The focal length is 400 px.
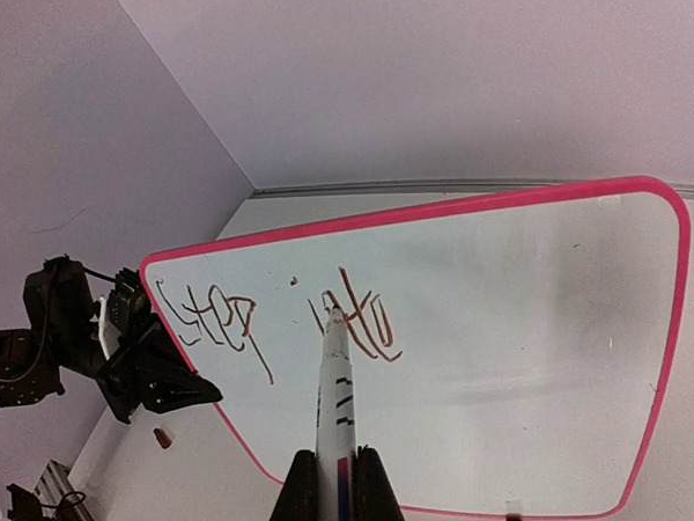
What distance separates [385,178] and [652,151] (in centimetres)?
45.7

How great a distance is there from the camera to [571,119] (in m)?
0.45

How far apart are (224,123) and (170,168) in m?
0.15

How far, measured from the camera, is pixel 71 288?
321 millimetres

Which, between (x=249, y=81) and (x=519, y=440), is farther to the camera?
(x=249, y=81)

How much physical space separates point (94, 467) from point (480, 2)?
903 millimetres

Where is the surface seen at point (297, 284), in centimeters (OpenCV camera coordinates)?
(-2.8, 1.3, 22.5)

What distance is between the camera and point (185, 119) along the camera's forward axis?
761 millimetres

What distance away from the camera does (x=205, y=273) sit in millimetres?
253

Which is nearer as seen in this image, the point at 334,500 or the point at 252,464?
the point at 334,500

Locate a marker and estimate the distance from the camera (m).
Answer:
(333,378), 0.117 m

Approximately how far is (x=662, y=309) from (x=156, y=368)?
363 millimetres

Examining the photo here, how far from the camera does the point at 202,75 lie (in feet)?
2.25

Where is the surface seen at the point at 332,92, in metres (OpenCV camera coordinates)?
(-0.022, -0.272, 0.607)

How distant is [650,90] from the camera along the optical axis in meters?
0.36

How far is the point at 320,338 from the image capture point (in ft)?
0.79

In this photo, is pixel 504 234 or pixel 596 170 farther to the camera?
pixel 596 170

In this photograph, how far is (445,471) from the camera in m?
0.27
